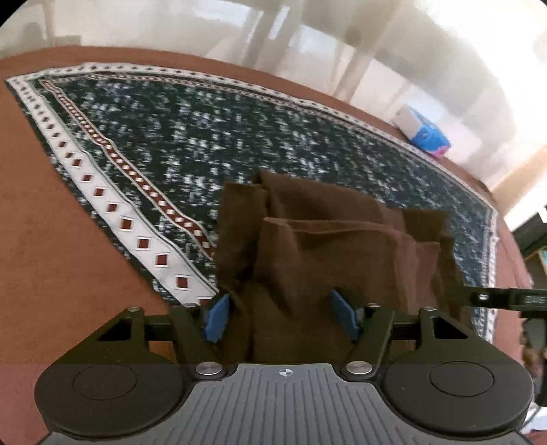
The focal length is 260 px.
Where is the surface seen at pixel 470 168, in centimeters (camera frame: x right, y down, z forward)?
(63.1, -20.4, 67.4)

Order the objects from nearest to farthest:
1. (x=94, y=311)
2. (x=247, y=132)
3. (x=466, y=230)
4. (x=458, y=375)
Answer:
1. (x=458, y=375)
2. (x=94, y=311)
3. (x=247, y=132)
4. (x=466, y=230)

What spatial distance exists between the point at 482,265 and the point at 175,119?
52.5cm

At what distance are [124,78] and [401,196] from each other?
41.1 cm

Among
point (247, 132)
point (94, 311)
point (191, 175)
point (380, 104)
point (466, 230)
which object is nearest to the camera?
point (94, 311)

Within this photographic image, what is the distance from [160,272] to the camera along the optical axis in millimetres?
151

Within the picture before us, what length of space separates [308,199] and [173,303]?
109 mm

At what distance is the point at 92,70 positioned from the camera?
21.8 cm

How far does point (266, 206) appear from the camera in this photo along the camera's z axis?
0.157 m

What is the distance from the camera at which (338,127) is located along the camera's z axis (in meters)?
0.364

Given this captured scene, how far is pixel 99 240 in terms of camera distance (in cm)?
14.1

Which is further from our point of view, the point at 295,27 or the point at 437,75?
the point at 437,75

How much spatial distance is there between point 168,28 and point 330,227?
42.4cm

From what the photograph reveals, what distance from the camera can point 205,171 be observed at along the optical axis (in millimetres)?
211

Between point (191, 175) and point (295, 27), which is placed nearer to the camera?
point (191, 175)

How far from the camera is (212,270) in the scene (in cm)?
16.8

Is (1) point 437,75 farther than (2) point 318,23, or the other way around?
(1) point 437,75

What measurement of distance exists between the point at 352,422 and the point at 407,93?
61.4 centimetres

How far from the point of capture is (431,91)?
459mm

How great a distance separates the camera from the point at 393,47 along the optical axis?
0.371 metres

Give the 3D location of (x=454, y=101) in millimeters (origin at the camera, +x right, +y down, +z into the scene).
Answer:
(430, -321, 472)

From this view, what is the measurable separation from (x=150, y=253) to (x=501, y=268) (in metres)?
0.627

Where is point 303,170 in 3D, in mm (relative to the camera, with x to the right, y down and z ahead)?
(21, -62, 267)
